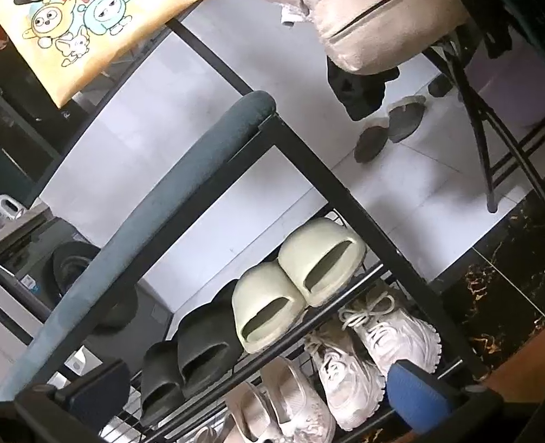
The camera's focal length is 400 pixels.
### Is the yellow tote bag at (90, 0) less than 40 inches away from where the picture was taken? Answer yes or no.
Yes.

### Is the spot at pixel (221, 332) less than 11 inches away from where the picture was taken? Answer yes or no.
No.

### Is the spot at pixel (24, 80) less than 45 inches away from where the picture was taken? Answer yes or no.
No.

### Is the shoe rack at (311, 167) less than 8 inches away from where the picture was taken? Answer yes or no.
No.

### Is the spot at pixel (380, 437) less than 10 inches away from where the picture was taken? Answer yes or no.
No.

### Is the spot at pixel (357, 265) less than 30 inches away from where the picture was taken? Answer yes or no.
Yes.

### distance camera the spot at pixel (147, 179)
The distance from the camera to the spot at pixel (147, 179) is 74.5 inches.

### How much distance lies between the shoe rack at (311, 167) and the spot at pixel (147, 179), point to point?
The direct distance between the shoe rack at (311, 167) and the spot at pixel (147, 179) works out to 64.1 inches.

